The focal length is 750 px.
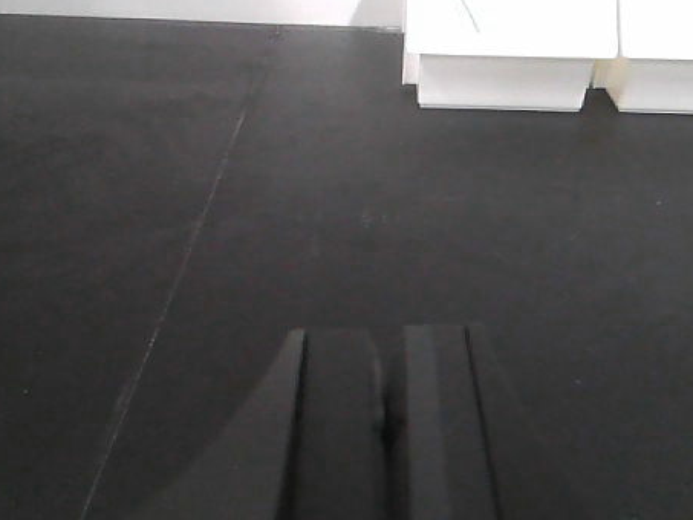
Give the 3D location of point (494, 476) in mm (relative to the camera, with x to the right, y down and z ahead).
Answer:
(16, 23, 82)

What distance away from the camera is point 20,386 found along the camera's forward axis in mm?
344

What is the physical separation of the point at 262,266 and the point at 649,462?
0.214m

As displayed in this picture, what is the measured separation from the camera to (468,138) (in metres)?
0.542

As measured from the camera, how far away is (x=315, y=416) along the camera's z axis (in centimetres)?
9.5

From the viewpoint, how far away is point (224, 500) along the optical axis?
0.076 m

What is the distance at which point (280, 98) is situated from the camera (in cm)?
60.3

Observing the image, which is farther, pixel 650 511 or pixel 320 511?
pixel 650 511

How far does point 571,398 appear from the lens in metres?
0.336

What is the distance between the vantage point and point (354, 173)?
0.501 m

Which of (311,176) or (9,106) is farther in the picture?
(9,106)

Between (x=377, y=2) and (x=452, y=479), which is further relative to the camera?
(x=377, y=2)

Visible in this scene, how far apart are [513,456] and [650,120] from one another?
1.787ft

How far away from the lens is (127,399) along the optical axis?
1.106 feet

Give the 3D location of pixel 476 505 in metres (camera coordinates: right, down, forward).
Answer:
(0.013, 0.025, 0.079)

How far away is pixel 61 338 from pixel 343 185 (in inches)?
7.72

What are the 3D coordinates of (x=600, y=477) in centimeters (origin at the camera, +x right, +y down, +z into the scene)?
(9.9, 8.5, 30.1)

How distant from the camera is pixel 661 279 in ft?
1.330

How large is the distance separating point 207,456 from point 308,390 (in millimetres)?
18

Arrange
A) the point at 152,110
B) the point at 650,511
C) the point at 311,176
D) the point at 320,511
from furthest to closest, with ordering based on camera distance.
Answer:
the point at 152,110
the point at 311,176
the point at 650,511
the point at 320,511

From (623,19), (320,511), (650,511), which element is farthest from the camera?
(623,19)

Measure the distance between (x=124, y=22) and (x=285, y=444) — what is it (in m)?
0.744

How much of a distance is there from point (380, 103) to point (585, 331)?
28.9 centimetres
